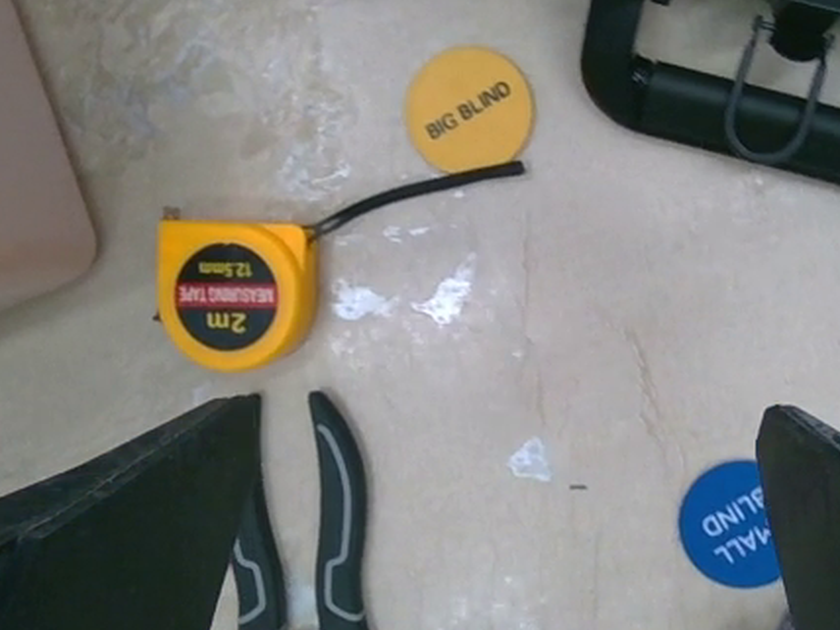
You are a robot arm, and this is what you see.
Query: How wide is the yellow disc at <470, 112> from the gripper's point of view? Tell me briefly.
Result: The yellow disc at <470, 112> is roughly 4.8 cm across.
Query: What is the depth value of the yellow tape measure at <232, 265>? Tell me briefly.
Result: Measured from the camera, the yellow tape measure at <232, 265> is 31.1 cm away.
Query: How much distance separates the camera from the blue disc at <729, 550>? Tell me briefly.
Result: The blue disc at <729, 550> has a depth from the camera of 32.0 cm.
